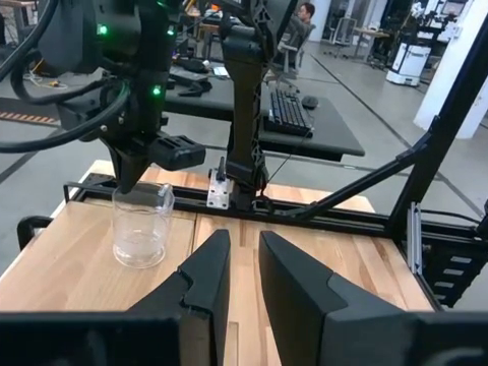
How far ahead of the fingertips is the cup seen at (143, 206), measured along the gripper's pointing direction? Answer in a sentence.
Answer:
To be level with the cup seen at (143, 206), the gripper must still advance 0.293 metres.
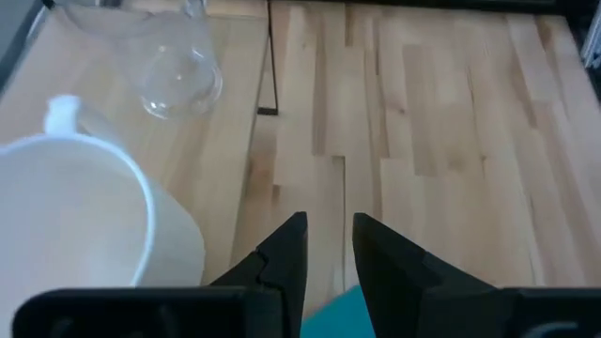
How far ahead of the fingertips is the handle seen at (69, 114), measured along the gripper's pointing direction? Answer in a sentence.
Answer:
To be level with the handle seen at (69, 114), the gripper must still advance 0.042 metres.
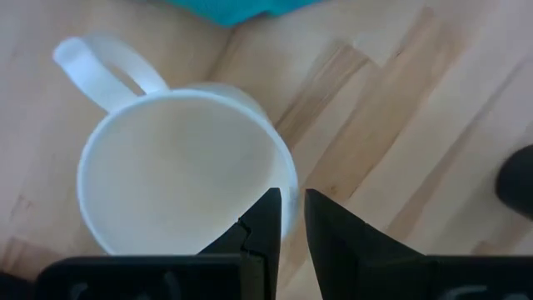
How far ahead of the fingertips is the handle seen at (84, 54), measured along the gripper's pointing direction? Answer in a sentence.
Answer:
To be level with the handle seen at (84, 54), the gripper must still advance 0.011 metres.
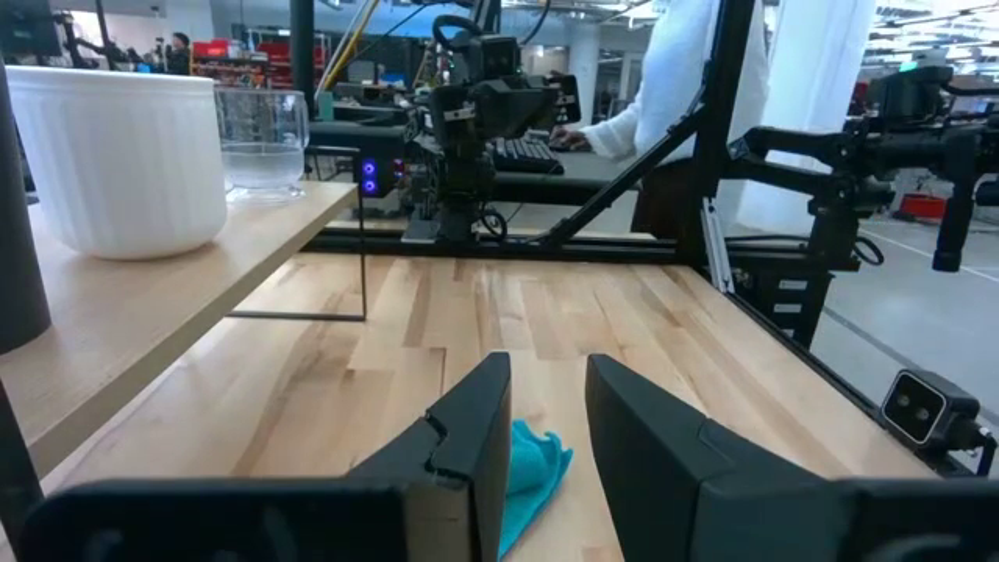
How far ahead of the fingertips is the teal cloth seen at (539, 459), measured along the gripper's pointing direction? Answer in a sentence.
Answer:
To be level with the teal cloth seen at (539, 459), the gripper must still advance 0.172 metres.
